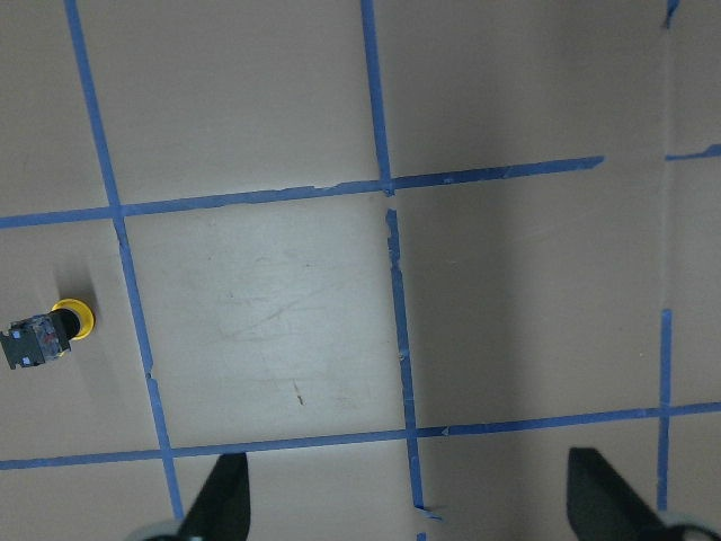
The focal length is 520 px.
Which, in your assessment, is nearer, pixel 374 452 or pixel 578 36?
pixel 578 36

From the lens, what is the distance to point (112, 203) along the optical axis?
45.7 centimetres

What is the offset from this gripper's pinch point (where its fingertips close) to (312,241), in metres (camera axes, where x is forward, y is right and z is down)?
(0.302, -0.058, -0.085)

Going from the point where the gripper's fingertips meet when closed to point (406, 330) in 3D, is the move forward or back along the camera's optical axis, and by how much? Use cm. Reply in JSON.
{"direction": "forward", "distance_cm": 32.0}

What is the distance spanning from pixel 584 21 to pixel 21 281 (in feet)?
1.752

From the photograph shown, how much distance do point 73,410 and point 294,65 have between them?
384mm

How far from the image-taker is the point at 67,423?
507 millimetres

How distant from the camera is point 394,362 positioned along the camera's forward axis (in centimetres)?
48.8

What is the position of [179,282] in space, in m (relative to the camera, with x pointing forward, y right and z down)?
(0.473, -0.166, 0.009)

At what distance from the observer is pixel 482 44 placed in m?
0.423

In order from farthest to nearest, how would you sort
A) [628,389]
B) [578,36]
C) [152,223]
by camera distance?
[628,389]
[152,223]
[578,36]

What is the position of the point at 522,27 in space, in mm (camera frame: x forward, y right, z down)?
(420, 128, -197)

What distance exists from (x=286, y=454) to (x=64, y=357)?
9.02 inches

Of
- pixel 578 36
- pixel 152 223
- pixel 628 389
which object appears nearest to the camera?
pixel 578 36

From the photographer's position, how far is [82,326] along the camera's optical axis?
0.468m

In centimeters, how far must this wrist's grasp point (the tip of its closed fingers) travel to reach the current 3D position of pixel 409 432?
35.8

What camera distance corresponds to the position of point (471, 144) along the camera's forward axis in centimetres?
44.2

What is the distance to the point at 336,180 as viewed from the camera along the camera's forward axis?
17.71 inches

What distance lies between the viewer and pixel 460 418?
0.500 metres

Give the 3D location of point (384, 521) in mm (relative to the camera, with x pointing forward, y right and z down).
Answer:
(527, 21, 251)

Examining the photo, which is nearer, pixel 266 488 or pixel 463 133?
pixel 463 133

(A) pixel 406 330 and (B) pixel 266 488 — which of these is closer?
(A) pixel 406 330

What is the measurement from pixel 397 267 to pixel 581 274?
16.5cm

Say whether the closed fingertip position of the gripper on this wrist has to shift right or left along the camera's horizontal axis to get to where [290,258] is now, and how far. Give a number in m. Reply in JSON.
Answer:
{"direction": "left", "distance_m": 0.078}

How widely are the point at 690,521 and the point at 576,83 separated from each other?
1.454 ft

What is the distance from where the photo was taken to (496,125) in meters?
0.438

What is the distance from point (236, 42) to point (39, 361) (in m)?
0.299
